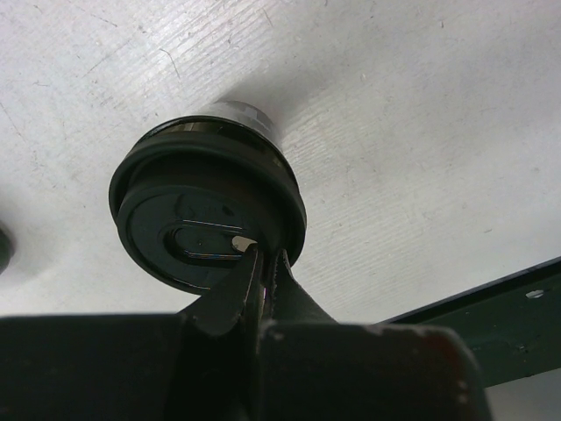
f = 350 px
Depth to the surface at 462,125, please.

9.4 in

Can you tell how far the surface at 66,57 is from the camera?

8.8 in

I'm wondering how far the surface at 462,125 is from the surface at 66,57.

10.7 in

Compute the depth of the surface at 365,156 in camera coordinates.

9.9 in

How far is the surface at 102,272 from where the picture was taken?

12.5 in

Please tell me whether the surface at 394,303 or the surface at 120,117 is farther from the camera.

the surface at 394,303

